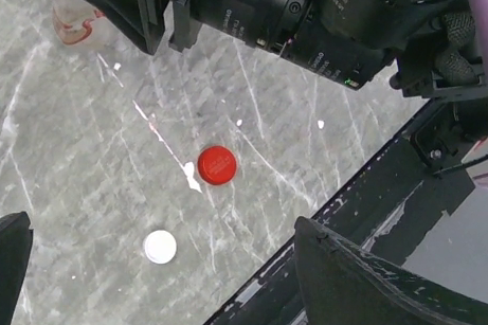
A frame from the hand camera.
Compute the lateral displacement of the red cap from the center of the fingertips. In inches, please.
right: 1.6in

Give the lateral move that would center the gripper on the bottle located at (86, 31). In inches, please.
left: 3.2in

